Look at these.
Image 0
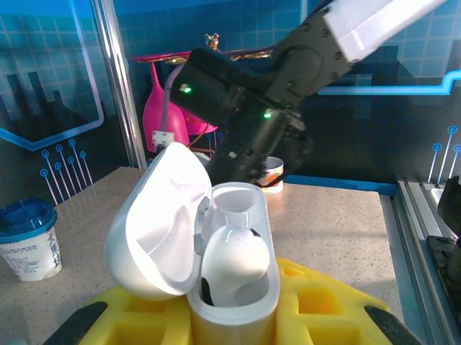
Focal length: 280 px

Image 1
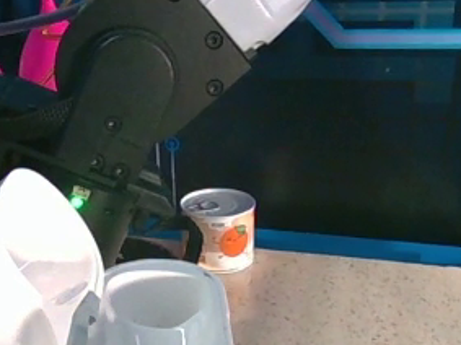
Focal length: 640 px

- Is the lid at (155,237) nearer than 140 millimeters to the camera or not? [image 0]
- Yes.
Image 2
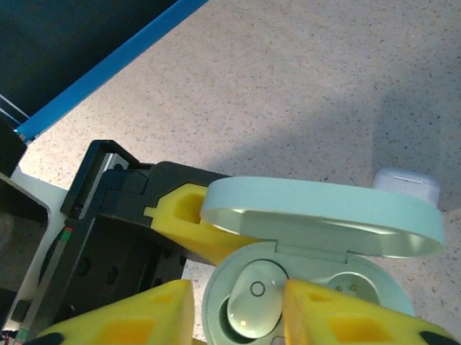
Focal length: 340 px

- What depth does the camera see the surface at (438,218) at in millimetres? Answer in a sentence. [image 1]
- The distance from the camera to the surface at (438,218) is 699 millimeters.
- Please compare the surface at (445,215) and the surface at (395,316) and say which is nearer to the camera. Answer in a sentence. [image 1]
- Weighing the surface at (445,215) against the surface at (395,316) for camera distance, the nearer is the surface at (395,316).
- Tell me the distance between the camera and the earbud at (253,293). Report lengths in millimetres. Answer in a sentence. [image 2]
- From the lens, the earbud at (253,293) is about 96 millimeters away.
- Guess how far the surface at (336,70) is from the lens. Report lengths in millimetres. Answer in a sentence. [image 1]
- The camera is separated from the surface at (336,70) by 672 millimeters.
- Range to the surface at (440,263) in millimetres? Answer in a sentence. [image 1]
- Looking through the camera, the surface at (440,263) is about 691 millimeters away.
